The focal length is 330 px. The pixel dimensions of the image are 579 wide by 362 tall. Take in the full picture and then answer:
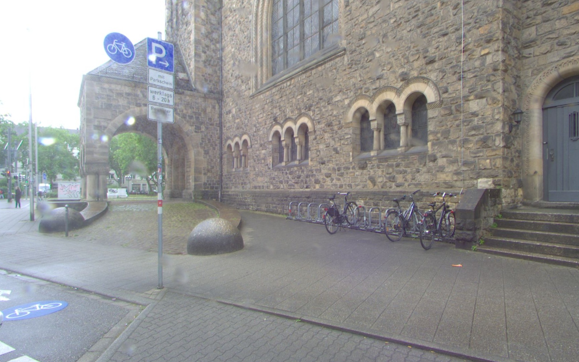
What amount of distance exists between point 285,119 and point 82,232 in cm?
861

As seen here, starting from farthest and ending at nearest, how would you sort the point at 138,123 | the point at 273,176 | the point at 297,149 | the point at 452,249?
1. the point at 138,123
2. the point at 273,176
3. the point at 297,149
4. the point at 452,249

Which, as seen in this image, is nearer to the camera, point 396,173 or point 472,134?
point 472,134

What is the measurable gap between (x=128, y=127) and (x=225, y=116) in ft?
26.0

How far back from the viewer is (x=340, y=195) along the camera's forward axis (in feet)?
37.8

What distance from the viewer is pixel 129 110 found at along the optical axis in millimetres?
17810

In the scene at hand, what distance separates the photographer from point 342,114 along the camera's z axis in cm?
1155

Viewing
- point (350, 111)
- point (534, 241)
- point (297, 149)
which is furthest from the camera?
point (297, 149)

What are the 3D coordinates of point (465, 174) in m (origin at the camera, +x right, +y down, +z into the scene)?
(4.26, -0.14, 7.93)

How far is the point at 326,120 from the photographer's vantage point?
484 inches

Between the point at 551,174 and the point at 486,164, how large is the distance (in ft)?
5.16

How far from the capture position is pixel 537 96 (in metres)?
7.66

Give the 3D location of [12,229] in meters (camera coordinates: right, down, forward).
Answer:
(-9.35, 1.58, 11.37)

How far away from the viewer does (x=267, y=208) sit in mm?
15680

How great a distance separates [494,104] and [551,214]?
2548mm

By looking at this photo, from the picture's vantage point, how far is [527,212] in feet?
23.5

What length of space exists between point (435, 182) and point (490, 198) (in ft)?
5.94

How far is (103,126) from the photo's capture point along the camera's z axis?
56.1 ft

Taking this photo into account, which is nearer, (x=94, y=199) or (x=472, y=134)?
(x=472, y=134)

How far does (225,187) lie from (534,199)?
15705mm

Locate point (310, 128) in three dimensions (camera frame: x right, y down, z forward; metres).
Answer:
(0.85, -2.00, 13.10)

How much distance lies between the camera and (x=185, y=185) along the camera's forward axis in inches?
934

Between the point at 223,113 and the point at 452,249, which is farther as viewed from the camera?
the point at 223,113
